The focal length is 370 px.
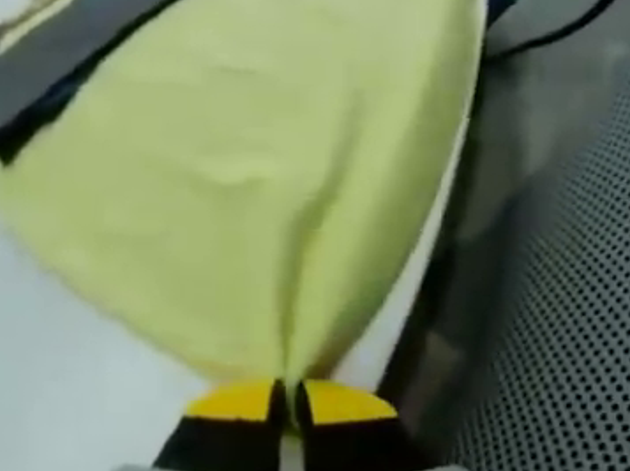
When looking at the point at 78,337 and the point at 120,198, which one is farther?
the point at 120,198

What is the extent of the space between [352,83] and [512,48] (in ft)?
0.381

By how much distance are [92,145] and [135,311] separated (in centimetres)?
9.6

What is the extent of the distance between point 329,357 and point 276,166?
8.5 cm

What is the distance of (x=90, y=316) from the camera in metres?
0.137

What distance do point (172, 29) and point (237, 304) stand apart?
192mm

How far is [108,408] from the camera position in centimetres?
12.2

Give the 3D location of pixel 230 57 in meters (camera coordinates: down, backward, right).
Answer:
(-0.105, -0.200, -0.048)

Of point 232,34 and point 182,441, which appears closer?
point 182,441

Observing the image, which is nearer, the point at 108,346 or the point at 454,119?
the point at 108,346

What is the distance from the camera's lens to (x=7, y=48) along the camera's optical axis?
213 millimetres

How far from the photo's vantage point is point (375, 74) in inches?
7.76

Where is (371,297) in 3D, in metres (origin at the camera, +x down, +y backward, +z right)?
(0.024, -0.146, 0.022)

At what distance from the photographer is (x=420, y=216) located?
0.166 m

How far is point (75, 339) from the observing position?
132mm

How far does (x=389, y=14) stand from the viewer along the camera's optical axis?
225mm

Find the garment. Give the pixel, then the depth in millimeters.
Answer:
[255, 143], 173 millimeters

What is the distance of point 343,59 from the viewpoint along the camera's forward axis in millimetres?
202
